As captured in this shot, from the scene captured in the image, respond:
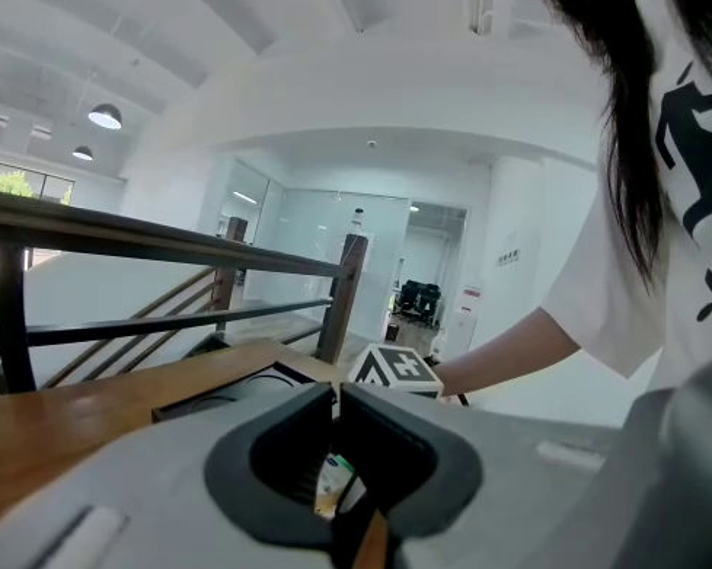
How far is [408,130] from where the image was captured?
4.683 feet

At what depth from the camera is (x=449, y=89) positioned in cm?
128.8

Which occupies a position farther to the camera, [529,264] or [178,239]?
[529,264]

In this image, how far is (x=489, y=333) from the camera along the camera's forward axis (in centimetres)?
184.0

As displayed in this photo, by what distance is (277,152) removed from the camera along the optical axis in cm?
333.2

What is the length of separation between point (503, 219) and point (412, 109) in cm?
145.8

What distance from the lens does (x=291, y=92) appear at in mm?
1726

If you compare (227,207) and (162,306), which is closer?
(162,306)

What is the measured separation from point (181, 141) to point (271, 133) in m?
2.029

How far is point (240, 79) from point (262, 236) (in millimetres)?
2543

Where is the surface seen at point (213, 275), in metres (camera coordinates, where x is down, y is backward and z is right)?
(-0.080, -2.039, -1.497)

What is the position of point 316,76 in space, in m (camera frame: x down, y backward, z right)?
(-2.071, -1.639, -0.350)

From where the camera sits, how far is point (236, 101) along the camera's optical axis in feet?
6.495

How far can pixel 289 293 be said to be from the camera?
3.733 meters

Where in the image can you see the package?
(332, 483)

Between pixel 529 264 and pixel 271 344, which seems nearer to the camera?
pixel 271 344

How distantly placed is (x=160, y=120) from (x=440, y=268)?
6.570 m

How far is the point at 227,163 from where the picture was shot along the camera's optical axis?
2601 mm
